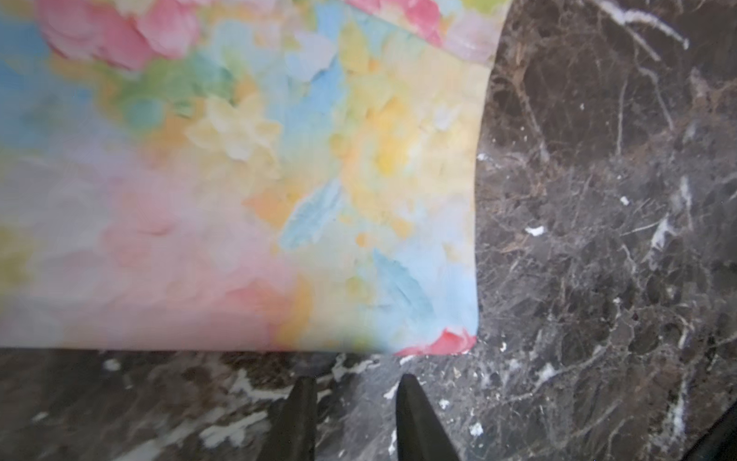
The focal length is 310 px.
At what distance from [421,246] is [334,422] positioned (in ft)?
0.219

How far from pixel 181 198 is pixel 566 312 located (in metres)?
0.164

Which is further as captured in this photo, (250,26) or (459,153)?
(459,153)

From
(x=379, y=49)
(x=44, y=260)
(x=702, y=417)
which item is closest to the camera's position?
(x=44, y=260)

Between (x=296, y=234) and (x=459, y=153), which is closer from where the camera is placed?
(x=296, y=234)

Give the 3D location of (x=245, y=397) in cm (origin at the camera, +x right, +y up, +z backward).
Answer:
(-4.1, -5.2, -10.3)

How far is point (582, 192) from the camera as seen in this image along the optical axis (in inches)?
5.92

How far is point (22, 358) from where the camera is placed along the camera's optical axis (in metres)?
0.083

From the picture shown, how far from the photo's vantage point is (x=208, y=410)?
0.325 ft

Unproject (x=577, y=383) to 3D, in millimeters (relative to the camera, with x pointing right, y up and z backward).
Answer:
(97, -66, -151)

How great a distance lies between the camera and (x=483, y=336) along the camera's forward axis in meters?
0.133

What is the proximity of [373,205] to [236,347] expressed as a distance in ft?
0.199

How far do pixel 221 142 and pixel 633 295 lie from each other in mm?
199

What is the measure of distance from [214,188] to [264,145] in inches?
0.77

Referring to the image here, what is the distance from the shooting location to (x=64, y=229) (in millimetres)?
77

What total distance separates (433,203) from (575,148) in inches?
3.24

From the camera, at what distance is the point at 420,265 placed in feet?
0.377

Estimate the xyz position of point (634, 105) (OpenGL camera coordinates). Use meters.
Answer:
(0.134, 0.060, -0.161)

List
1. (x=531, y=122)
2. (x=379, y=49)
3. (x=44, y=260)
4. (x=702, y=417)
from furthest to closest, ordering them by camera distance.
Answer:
(x=702, y=417) > (x=531, y=122) > (x=379, y=49) > (x=44, y=260)

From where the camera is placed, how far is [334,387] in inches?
4.44

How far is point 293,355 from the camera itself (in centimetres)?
10.7

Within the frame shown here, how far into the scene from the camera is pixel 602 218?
15.5cm
